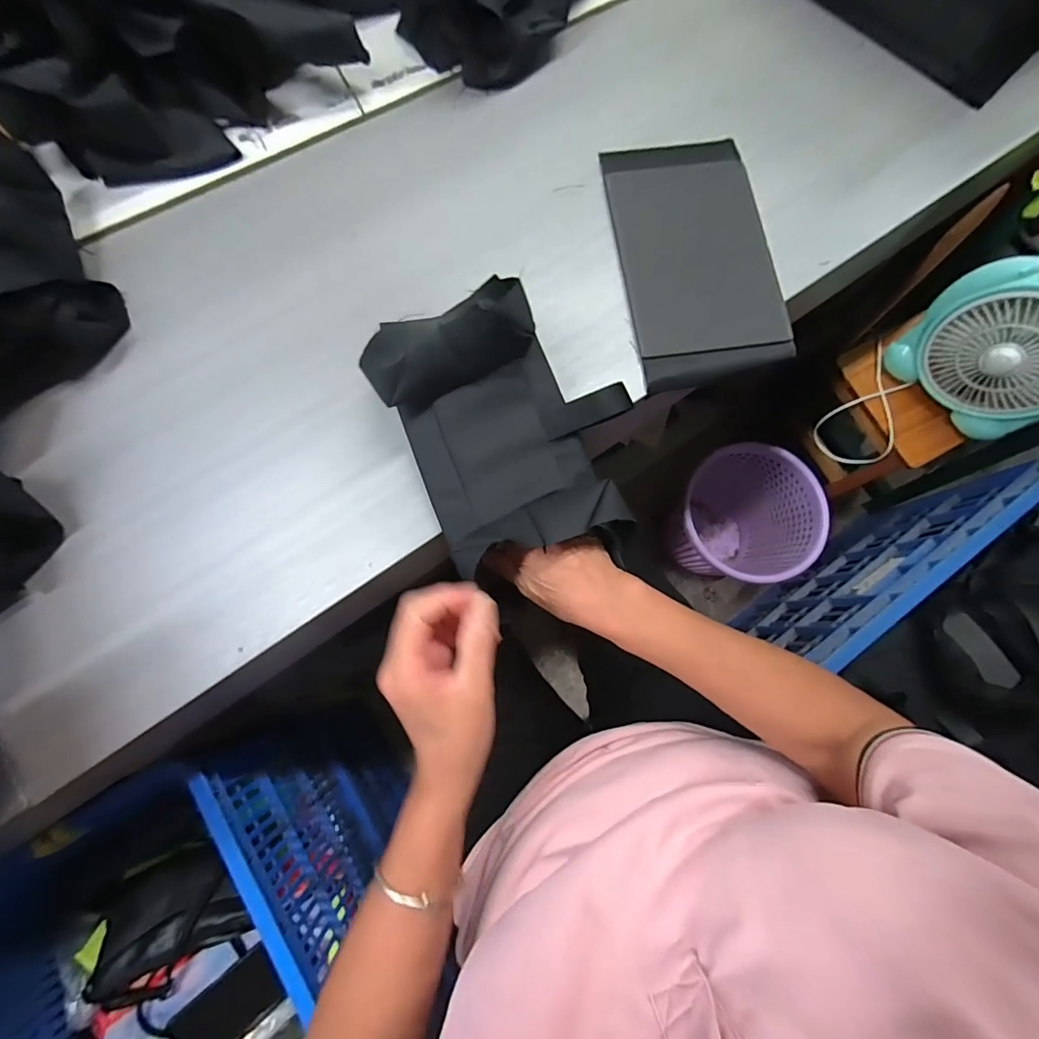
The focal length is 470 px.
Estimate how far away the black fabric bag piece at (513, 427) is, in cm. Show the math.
Edge pixels: (474, 291), (591, 533)
Real size ≈ 23.1 cm
Apparent size = √((591 − 474)² + (533 − 291)²) = 269 px
Depth = focal length × real size ÷ apparent size = 470 × 23.1 ÷ 269 = 40.4 cm
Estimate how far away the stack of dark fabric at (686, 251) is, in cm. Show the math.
Edge pixels: (652, 147), (708, 383)
Real size ≈ 25.4 cm
Apparent size = √((708 − 652)² + (383 − 147)²) = 243 px
Depth = focal length × real size ÷ apparent size = 470 × 25.4 ÷ 243 = 49.1 cm
